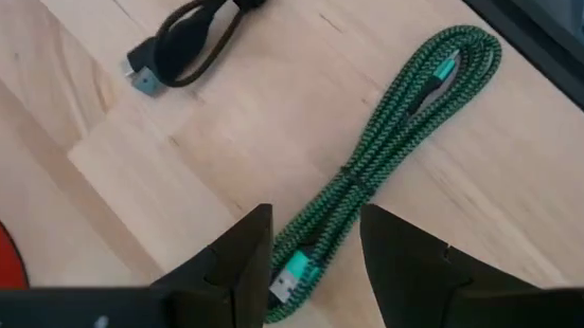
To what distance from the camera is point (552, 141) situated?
0.161 meters

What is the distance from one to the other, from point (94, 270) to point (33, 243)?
38 mm

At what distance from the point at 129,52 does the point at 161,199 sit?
78 mm

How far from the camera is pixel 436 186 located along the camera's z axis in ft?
0.545

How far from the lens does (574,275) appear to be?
0.160 meters

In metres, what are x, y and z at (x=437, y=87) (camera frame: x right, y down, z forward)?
(0.067, -0.036, 0.159)

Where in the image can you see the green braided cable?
(391, 149)

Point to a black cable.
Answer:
(195, 32)

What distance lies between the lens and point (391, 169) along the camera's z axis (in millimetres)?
162

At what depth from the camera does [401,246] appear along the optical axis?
0.077 metres

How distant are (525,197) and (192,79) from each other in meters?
0.171

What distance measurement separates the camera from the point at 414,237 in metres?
0.081

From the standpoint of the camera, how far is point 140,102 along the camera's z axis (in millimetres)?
180

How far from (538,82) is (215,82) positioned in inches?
6.16

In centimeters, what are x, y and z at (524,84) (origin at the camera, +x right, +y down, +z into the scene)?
(10.9, -3.8, 16.1)

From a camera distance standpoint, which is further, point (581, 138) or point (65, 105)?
point (65, 105)

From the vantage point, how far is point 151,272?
0.180 metres

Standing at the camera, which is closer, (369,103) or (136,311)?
(136,311)
